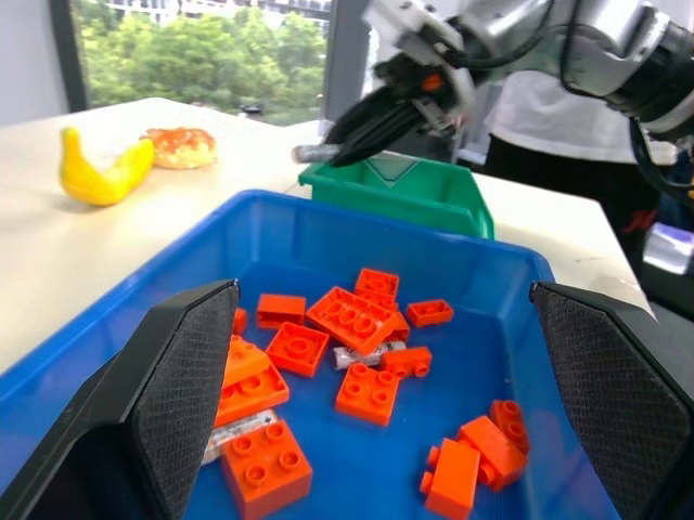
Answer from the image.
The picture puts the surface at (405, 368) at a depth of 0.254 metres.
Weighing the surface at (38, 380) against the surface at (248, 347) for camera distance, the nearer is the surface at (38, 380).
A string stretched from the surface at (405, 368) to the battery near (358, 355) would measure 0.029 metres.
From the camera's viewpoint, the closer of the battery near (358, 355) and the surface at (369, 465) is the surface at (369, 465).
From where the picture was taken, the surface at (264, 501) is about 0.179 metres away.
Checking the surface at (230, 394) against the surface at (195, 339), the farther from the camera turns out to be the surface at (230, 394).
